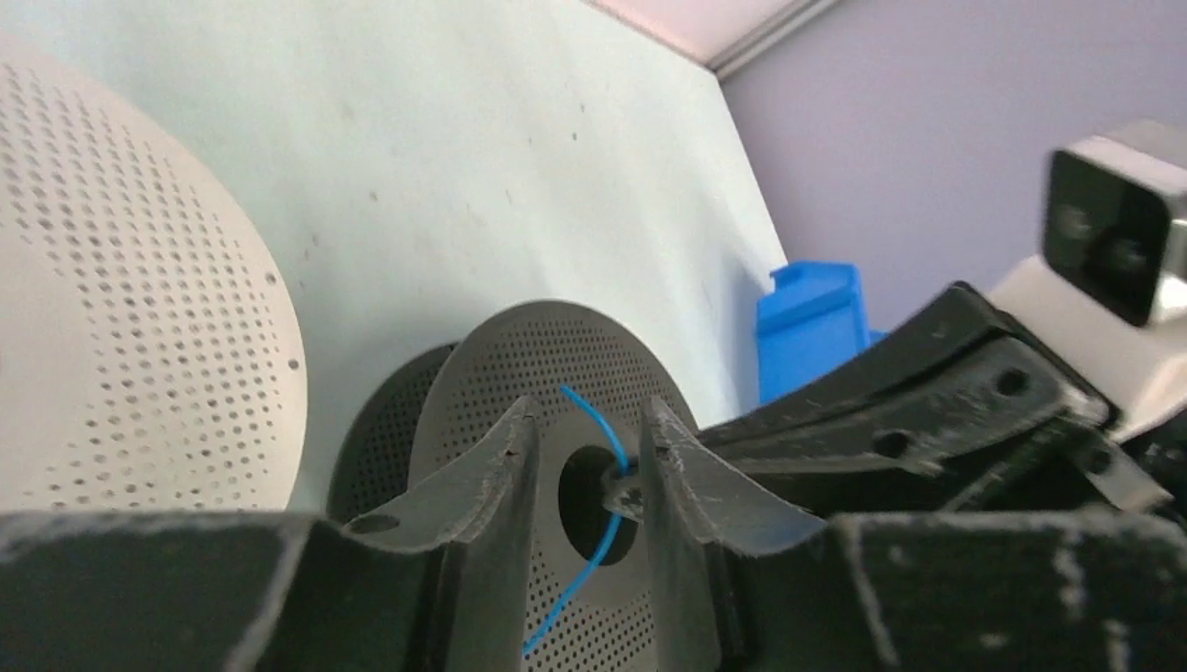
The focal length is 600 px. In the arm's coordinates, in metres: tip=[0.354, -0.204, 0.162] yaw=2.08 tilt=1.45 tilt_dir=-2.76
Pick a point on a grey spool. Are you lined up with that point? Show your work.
Grey spool: pixel (550, 343)
Spot straight below the gripper: (314, 520)
Offset right in the image: about 0.063 m
Offset up in the image: about 0.082 m
Image right, in the arm's axes = (cos(yaw), sin(yaw)) = (cos(2.08), sin(2.08)) = (-0.487, 0.873)
Image up, in the arm's axes = (-sin(yaw), cos(yaw)) = (-0.873, -0.487)
Move = offset right * image right + offset up * image up = 0.063 * (-0.487, 0.873) + 0.082 * (-0.873, -0.487) = (-0.102, 0.015) m
Target = tip + move = (0.354, -0.204) + (-0.102, 0.015) = (0.252, -0.189) m
Length of the move = sqrt((-0.102)^2 + 0.015^2) = 0.103 m
Lined up (within 0.02 m)? 0.103 >= 0.02, so no
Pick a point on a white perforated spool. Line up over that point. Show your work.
White perforated spool: pixel (154, 357)
Spot straight below the gripper: (314, 520)
Offset right in the image: about -0.079 m
Offset up in the image: about 0.020 m
Image right, in the arm's axes = (cos(yaw), sin(yaw)) = (cos(2.08), sin(2.08)) = (-0.487, 0.873)
Image up, in the arm's axes = (-sin(yaw), cos(yaw)) = (-0.873, -0.487)
Move = offset right * image right + offset up * image up = -0.079 * (-0.487, 0.873) + 0.020 * (-0.873, -0.487) = (0.021, -0.079) m
Target = tip + move = (0.354, -0.204) + (0.021, -0.079) = (0.375, -0.283) m
Length of the move = sqrt(0.021^2 + (-0.079)^2) = 0.082 m
Lined up before the move (within 0.02 m)? 0.082 >= 0.02, so no
